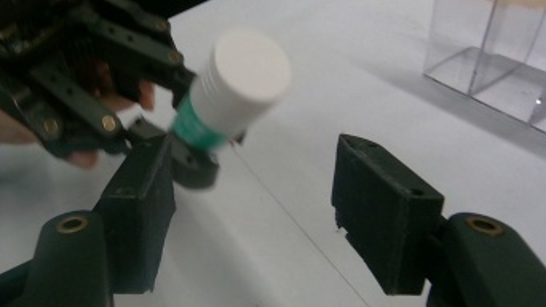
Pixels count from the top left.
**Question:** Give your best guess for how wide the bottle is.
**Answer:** 25 mm

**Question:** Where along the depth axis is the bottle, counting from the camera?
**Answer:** 104 mm

